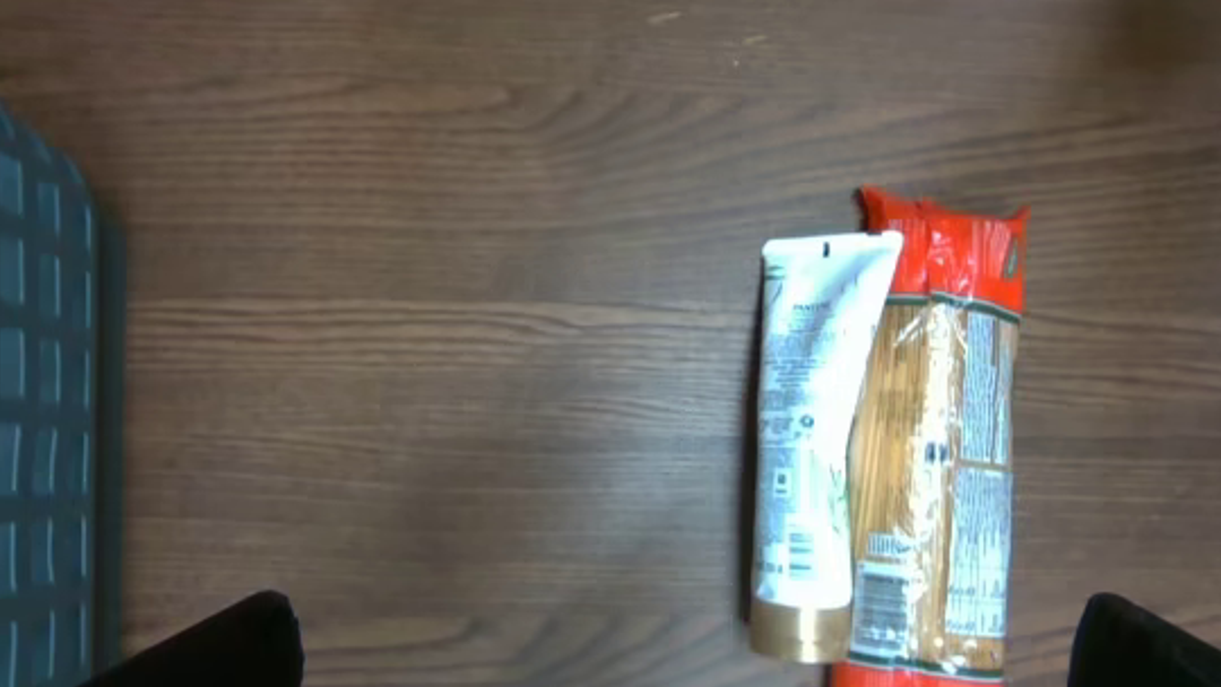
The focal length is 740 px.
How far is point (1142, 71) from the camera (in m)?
0.441
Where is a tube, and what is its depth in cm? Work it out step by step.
Pixel: (828, 272)
Opposite edges: (777, 656), (833, 235)
Apparent span = √((833 − 777)² + (656 − 235)²) = 425 px
Actual span ≈ 20.9 cm
Depth = focal length × actual span / apparent span = 740 × 20.9 / 425 = 36.4 cm
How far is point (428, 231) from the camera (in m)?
0.390
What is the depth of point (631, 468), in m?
0.385
